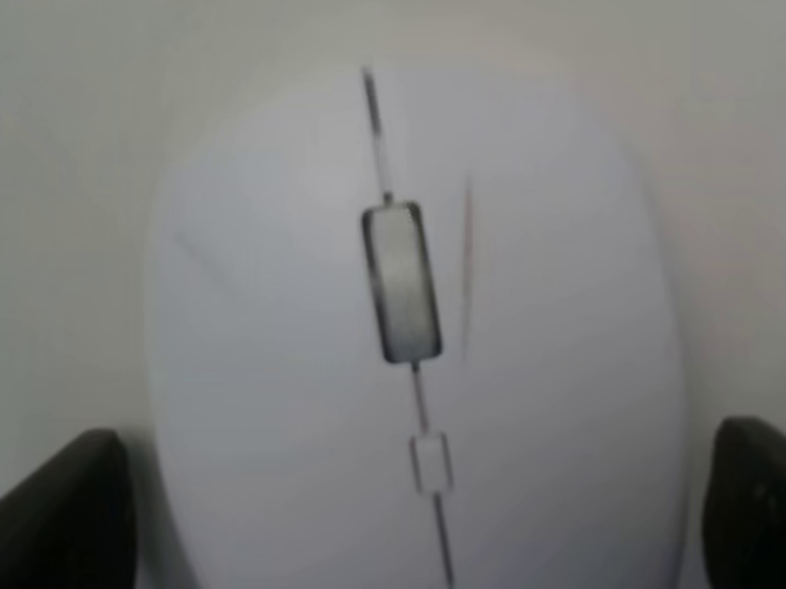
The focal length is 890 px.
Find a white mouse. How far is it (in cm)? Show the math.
Position in the image: (514, 464)
Opposite edges: (147, 326), (673, 326)
Size in the image = 673 - 147 = 526 px
Physical size ≈ 6.2 cm
Depth = focal length · physical size / size in the image = 890 · 6.2 / 526 = 10.5 cm
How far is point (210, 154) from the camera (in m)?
0.10
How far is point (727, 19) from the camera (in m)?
0.11
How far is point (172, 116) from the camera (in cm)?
11.0
